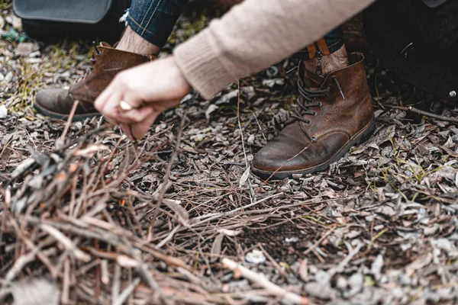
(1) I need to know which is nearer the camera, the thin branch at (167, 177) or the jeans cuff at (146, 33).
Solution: Going with the thin branch.
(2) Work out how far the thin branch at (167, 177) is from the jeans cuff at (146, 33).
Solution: Close to 40.6 cm.
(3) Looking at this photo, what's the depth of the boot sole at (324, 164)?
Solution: 115.1 cm from the camera.
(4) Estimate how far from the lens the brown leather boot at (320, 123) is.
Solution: 115.6 cm, roughly.
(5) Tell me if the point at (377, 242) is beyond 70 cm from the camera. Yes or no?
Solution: yes
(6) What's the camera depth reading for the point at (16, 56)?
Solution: The point at (16, 56) sits about 157.1 cm away.
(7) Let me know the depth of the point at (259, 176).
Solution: Close to 114.9 cm.
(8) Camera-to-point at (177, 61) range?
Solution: Roughly 87.1 cm.
